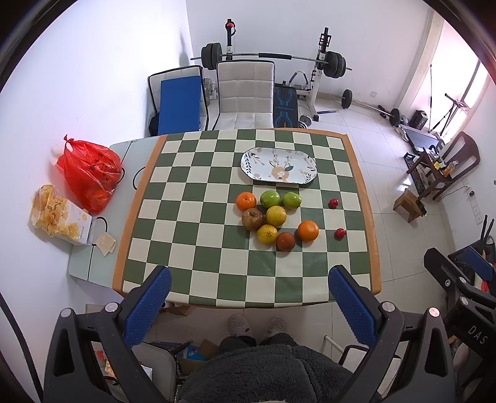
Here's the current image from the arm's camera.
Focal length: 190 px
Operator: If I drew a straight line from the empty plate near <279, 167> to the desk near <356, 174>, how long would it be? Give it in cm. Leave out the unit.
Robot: 32.9
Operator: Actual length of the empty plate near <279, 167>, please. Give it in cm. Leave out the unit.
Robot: 28.3
